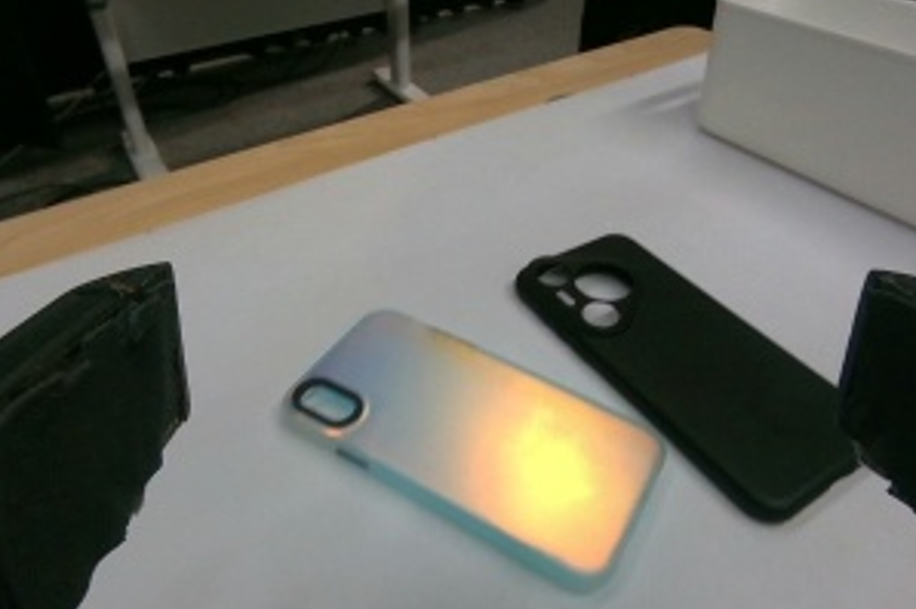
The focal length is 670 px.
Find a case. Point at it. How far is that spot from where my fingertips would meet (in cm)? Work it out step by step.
Where the fingertips would meet: pixel (505, 312), depth ≈ 11.4 cm
Case: pixel (484, 441), depth ≈ 26.5 cm
Ahead = object depth − fingertip depth = 26.5 − 11.4 = 15.1 cm
Right of the fingertips ≈ 0.4 cm
Down from the fingertips ≈ 6.1 cm
Distance = √(ahead² + right² + down²) = √(15.1² + 0.4² + 6.1²) = 16.3 cm
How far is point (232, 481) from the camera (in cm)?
25.6
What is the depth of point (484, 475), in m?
0.253
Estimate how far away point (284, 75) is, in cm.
208.3
